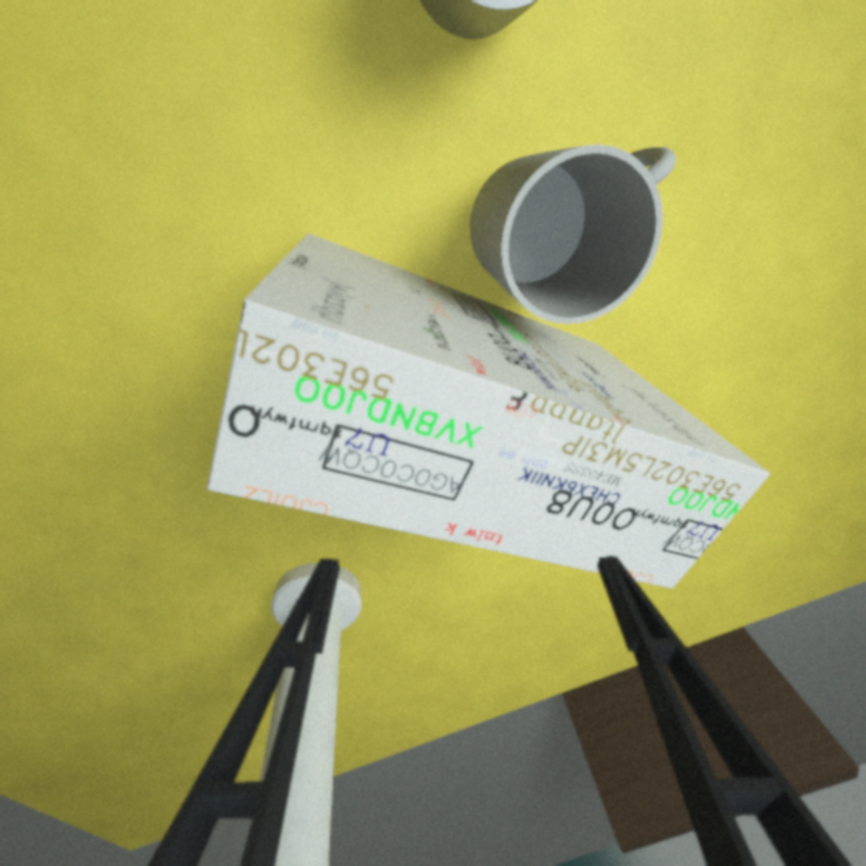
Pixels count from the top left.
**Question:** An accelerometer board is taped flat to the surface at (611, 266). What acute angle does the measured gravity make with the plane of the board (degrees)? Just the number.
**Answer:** 1

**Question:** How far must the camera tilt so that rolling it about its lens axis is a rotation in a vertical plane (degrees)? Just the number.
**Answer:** 59

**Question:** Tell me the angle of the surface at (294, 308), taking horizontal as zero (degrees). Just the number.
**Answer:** 89

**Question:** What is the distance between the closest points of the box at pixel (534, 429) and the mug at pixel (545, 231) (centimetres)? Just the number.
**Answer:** 1.6

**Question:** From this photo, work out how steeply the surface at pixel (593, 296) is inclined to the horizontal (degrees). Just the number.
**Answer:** 90

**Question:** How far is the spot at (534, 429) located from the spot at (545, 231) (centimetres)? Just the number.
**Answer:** 20.0

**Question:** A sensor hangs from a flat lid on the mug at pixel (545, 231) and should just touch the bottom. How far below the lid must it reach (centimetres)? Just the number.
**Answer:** 9.0

